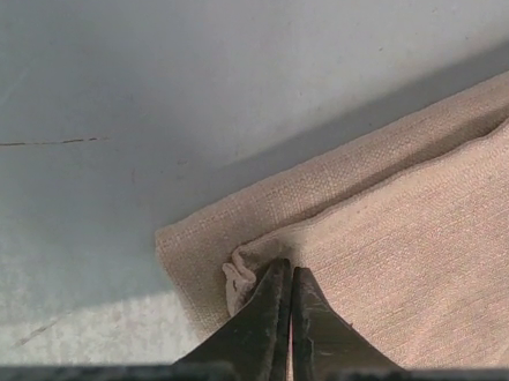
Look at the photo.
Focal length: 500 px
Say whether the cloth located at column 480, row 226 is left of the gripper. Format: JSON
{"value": false}
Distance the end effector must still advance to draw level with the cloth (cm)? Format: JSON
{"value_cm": 3.2}
